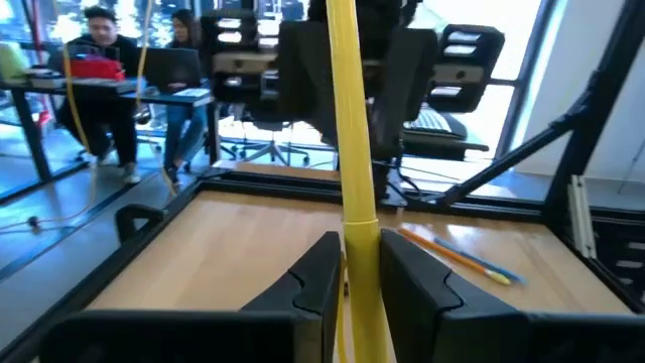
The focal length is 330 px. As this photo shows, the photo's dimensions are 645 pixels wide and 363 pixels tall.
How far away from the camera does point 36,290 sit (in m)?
1.423

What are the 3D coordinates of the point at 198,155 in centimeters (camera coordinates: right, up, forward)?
(-107.3, 24.5, 273.8)

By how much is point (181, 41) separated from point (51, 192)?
1.353 m

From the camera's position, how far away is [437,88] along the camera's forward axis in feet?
0.704

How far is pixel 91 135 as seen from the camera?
2.255 m

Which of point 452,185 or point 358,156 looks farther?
point 452,185

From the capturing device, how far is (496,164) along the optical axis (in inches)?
23.79

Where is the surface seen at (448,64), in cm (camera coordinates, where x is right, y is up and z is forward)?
(7.9, 7.7, 20.7)

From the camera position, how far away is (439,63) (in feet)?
0.674

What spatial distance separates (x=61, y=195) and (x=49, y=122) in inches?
42.50

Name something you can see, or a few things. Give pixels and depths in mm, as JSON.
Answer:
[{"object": "table", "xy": [272, 232], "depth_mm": 548}, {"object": "yellow pencil", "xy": [347, 111], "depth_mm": 102}]

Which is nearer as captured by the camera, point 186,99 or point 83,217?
point 186,99

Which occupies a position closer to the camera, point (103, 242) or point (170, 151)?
point (103, 242)

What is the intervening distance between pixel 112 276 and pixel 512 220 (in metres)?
0.688

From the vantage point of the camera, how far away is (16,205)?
6.593 feet

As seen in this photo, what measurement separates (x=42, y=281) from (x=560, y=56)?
393.0 centimetres

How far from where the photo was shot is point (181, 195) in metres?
0.612

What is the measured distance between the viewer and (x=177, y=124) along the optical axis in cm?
222.0
